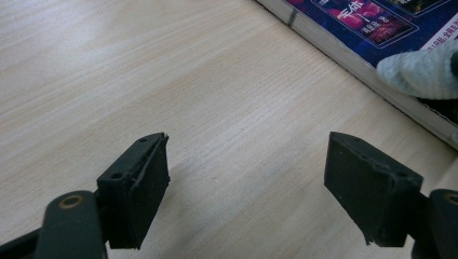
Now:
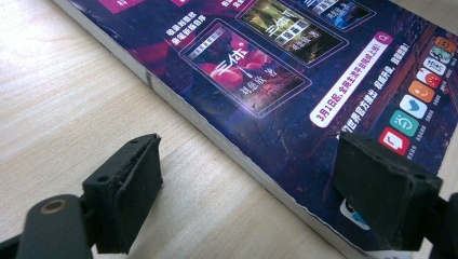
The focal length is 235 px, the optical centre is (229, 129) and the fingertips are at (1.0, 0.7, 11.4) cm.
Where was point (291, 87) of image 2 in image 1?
[401, 31]
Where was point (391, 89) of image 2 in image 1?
out of view
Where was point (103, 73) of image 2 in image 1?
[251, 14]
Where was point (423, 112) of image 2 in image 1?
out of view
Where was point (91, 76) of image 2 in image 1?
[242, 15]
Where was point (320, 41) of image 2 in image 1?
out of view
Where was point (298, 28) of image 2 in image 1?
out of view
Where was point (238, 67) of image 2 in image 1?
[357, 14]
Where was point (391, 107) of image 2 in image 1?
out of view
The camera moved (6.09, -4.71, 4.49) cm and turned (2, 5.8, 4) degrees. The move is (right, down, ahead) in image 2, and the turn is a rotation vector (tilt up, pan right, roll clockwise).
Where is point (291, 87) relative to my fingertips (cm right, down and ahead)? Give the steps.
Match in image 1: (401, 31)
Lens distortion: small
Without the rotation = (401, 31) rotated by (-2, -5.8, -4) degrees = (359, 36)
Disparity in x = 359 - 291 = 68 px
Pixels from centre = 359 - 229 = 130 px
Depth = (focal length * move right - pixels from centre * move ahead) / disparity = (235 * 6.09 - 130 * 4.49) / 68 = (1431.15 - 583.7) / 68 = 847.45 / 68 = 12.5 cm
Right of the camera = (x - centre x) * depth / focal length = (291 - 229) * 12.5 / 235 = 3.3 cm
Down from the camera = (y - centre y) * depth / focal length = (87 - 129) * 12.5 / 235 = -2.2 cm
Offset = (right, down, depth) - fingertips = (3.3, -2.2, 12.5) - (1.0, 0.7, 11.4) = (2.3, -2.9, 1.1) cm
Between the fingers? no
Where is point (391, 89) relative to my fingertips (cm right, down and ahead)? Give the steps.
Match in image 1: out of view, so can't triangulate
Estimated depth ~ 13.1 cm
Right of the camera = (x - centre x) * depth / focal length = (391 - 229) * 13.1 / 235 = 9.0 cm
Down from the camera = (y - centre y) * depth / focal length = (89 - 129) * 13.1 / 235 = -2.2 cm
Offset = (right, down, depth) - fingertips = (9.0, -2.2, 13.1) - (1.0, 0.7, 11.4) = (8.0, -2.9, 1.7) cm
Between the fingers? no
